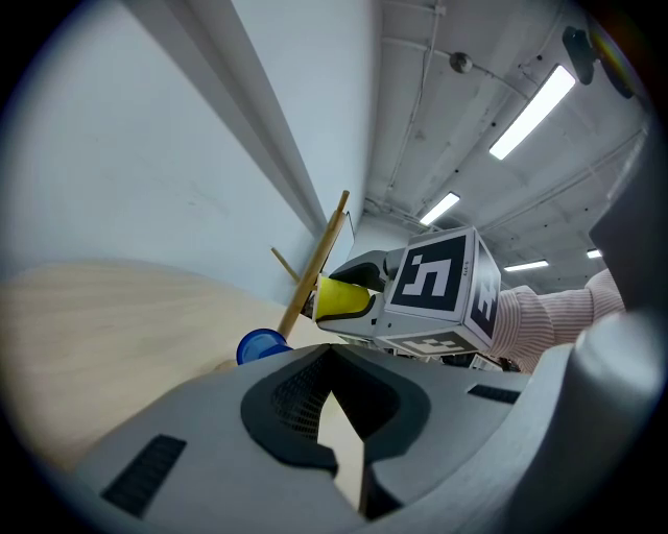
Along the camera's viewing axis, the spot at (435,299) is 82mm out.
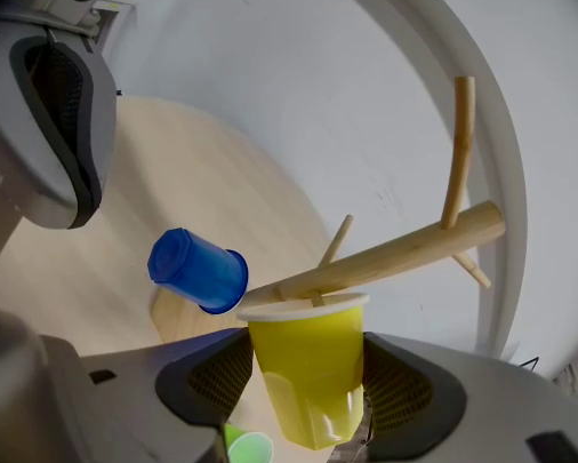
Along the camera's viewing axis, the spot at (267,160) is 581mm out.
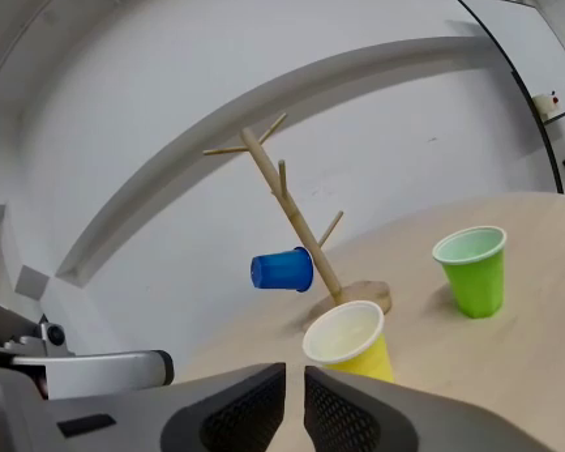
Along the camera's viewing axis, the spot at (296,214) is 296mm out.
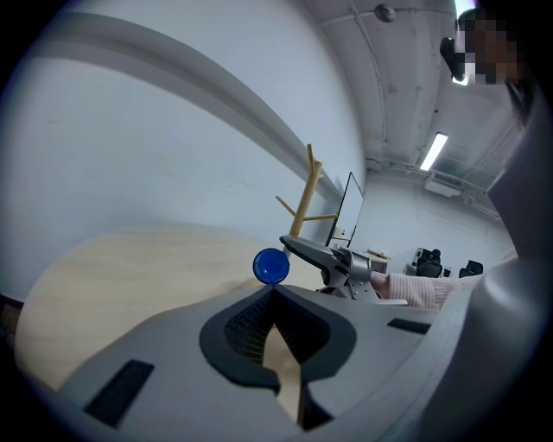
Along the camera's viewing axis, the spot at (229,99) is 562mm out.
